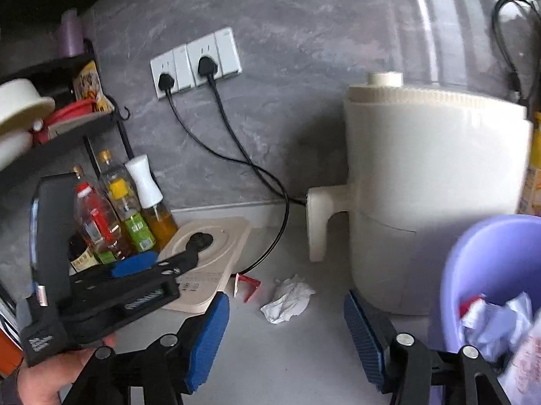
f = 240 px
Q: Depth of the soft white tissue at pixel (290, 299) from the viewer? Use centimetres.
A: About 29.5 centimetres
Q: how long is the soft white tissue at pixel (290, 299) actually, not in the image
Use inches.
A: About 2.8 inches
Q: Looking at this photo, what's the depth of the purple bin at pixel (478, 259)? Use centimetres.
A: About 13.4 centimetres
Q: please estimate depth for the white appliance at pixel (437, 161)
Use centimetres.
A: About 14.9 centimetres
